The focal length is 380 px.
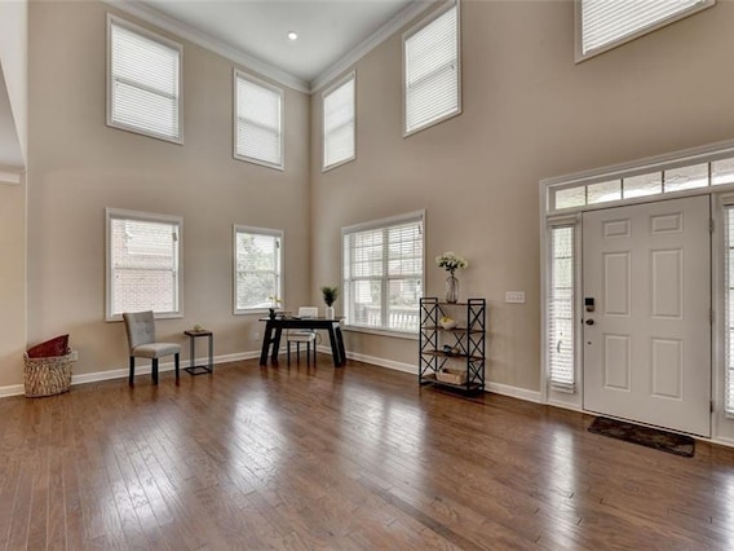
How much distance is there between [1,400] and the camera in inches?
160

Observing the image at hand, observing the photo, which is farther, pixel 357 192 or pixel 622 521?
pixel 357 192

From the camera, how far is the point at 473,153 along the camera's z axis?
481 centimetres

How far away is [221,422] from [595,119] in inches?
184

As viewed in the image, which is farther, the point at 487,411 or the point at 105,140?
the point at 105,140

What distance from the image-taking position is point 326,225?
7.00 meters

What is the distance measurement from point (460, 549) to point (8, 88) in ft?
13.7

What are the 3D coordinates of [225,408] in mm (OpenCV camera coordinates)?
(-1493, 1390, 3900)

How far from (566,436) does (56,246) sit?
6.02 meters

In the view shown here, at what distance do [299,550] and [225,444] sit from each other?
1.45 metres

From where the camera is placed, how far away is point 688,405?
3.32 m

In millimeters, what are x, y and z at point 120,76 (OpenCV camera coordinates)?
(-3498, -2813, 5200)

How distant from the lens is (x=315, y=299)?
23.7 feet

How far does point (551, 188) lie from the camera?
4.18 meters

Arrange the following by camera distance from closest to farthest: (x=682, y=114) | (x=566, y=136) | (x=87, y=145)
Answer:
(x=682, y=114), (x=566, y=136), (x=87, y=145)

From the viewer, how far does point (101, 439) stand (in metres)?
3.08

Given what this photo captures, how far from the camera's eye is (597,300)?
383 cm

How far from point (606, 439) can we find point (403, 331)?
2.84m

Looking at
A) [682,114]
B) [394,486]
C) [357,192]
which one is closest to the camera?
[394,486]

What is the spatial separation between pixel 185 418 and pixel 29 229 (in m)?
3.14

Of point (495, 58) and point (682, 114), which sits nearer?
point (682, 114)

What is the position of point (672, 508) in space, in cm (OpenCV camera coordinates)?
(177, 135, 227)

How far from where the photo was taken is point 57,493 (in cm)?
227
